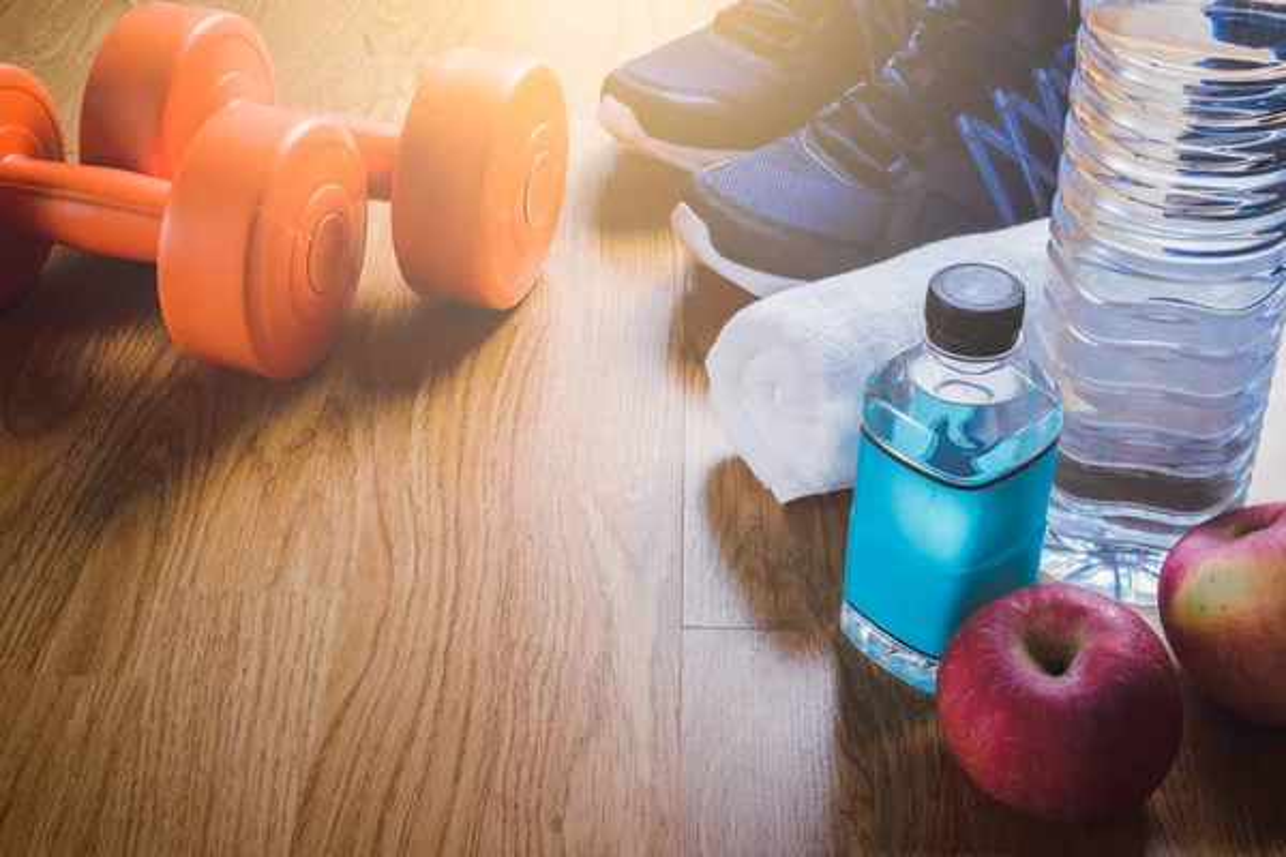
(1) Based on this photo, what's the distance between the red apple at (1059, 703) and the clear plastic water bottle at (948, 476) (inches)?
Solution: 3.2 inches
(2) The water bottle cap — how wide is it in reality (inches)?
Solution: 1.1 inches
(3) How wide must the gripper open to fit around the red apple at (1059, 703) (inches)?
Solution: 3.0 inches
